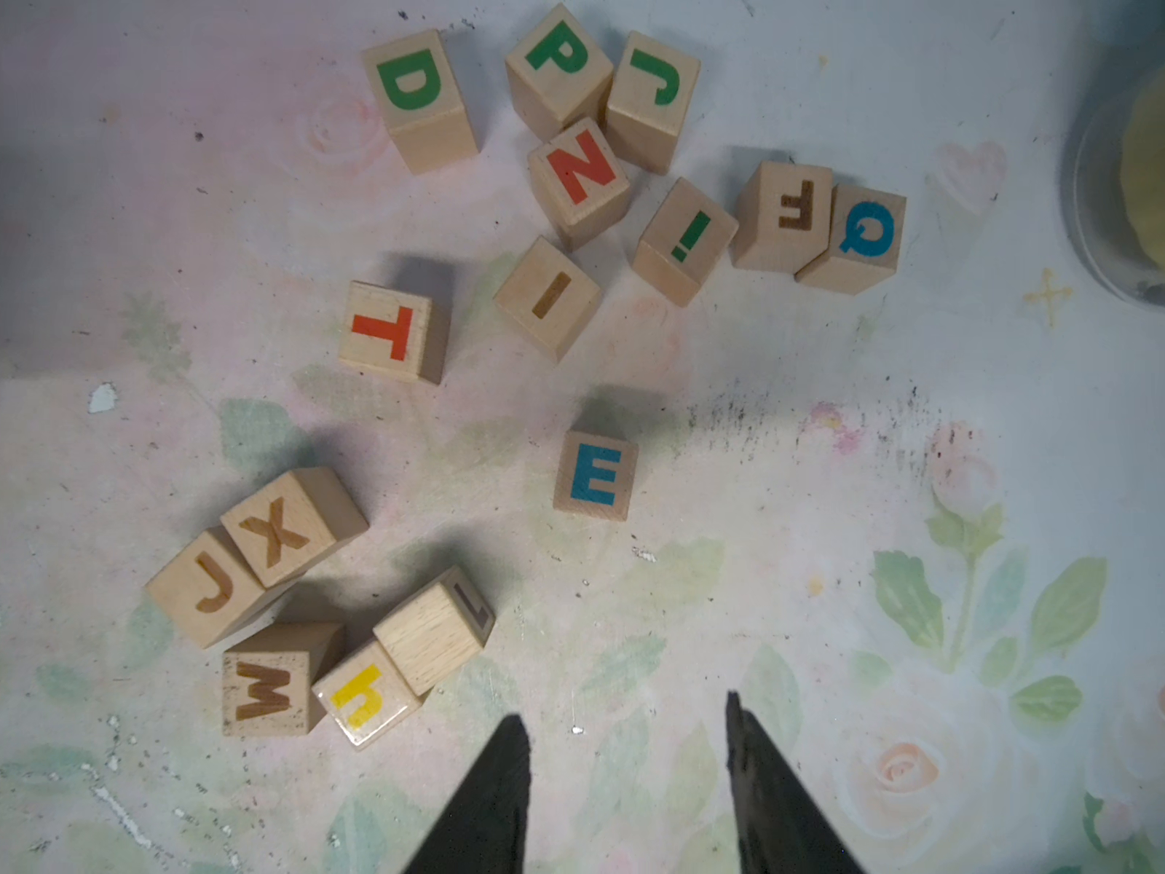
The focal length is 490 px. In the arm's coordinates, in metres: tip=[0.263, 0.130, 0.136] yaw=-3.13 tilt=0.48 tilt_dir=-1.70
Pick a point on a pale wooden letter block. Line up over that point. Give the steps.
Pale wooden letter block: pixel (301, 517)
Where the gripper would land: (604, 571)
Gap right in the image ≈ -0.113 m
Gap up in the image ≈ 0.026 m
Image right, in the arm's axes = (cos(yaw), sin(yaw)) = (cos(-3.13), sin(-3.13)) = (-1.000, -0.012)
Image up, in the arm's axes = (-sin(yaw), cos(yaw)) = (0.012, -1.000)
Move = gap right · image right + gap up · image up = -0.113 · (-1.000, -0.012) + 0.026 · (0.012, -1.000) = (0.113, -0.025) m
Target = tip + move = (0.263, 0.130) + (0.113, -0.025) = (0.376, 0.105) m
Distance to move = √(0.113² + (-0.025)²) = 0.116 m
Already lined up (within 0.02 m)? 0.116 ≥ 0.02, so no
